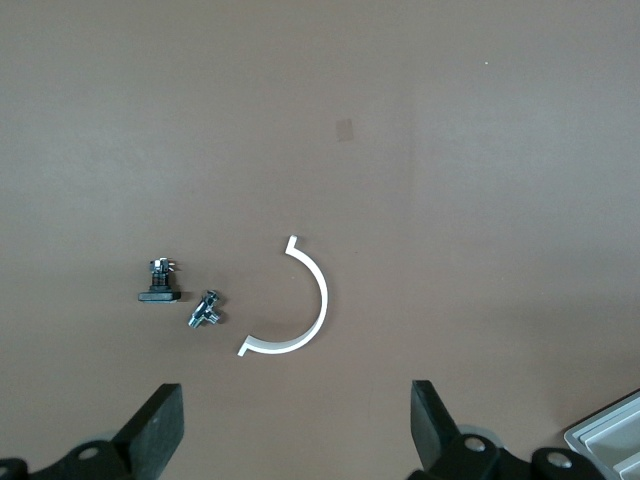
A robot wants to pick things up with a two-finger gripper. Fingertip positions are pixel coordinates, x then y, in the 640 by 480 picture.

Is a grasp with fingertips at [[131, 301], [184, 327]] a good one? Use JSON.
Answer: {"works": false, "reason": "misses"}

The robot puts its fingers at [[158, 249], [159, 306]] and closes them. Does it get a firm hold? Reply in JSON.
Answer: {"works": true}

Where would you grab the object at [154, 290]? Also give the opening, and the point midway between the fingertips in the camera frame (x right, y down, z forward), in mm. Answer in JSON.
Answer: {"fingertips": [[133, 300], [184, 277]], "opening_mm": 87, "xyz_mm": [-245, 66, 576]}

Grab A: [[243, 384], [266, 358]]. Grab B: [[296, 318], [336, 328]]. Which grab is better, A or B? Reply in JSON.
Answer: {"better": "B", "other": "misses"}

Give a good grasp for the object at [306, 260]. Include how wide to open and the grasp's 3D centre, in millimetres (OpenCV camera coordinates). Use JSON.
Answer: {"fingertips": [[308, 317], [327, 326]], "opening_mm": 31, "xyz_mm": [-8, 116, 578]}

